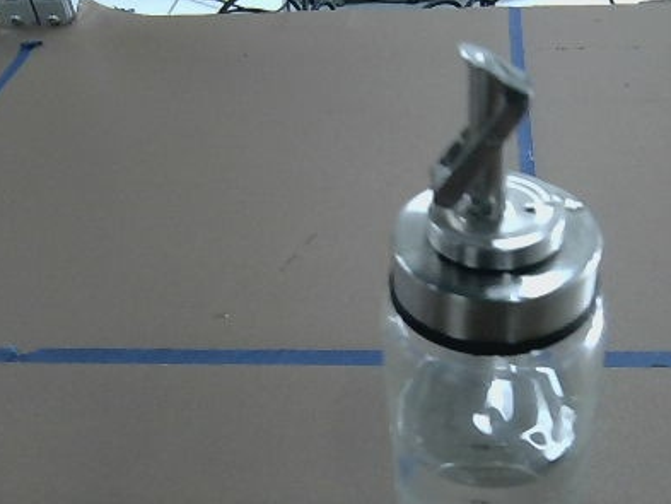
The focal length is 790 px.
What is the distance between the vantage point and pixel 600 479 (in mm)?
317

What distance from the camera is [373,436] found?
1.140ft

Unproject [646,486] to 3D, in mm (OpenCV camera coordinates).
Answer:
(129, 97, 313)

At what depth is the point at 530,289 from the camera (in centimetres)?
17.4

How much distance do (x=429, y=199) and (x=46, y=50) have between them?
0.57 metres

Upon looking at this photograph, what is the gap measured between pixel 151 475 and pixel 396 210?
0.21 m

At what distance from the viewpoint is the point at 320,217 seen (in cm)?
47.5

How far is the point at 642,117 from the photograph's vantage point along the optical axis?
1.729ft

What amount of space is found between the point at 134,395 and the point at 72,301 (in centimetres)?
8.4

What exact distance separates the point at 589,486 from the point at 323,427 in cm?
11.9

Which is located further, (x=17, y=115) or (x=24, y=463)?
(x=17, y=115)

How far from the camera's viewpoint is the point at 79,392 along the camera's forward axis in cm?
38.7

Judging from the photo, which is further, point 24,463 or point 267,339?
point 267,339

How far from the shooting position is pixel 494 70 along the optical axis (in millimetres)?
164

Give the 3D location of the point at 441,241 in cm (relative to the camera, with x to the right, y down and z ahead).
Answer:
(2.5, -0.2, 18.2)

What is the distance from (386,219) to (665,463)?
214mm

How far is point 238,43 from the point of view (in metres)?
0.66

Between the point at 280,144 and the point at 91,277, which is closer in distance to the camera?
the point at 91,277

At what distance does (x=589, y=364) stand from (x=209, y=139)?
0.40 metres

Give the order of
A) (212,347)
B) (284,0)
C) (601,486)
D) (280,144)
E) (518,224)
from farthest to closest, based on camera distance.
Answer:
(284,0) → (280,144) → (212,347) → (601,486) → (518,224)

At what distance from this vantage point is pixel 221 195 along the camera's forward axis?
503 mm

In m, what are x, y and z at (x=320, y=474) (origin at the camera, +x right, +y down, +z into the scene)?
(-0.007, 0.095, 0.335)

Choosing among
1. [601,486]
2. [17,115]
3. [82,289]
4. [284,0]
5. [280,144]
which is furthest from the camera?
[284,0]
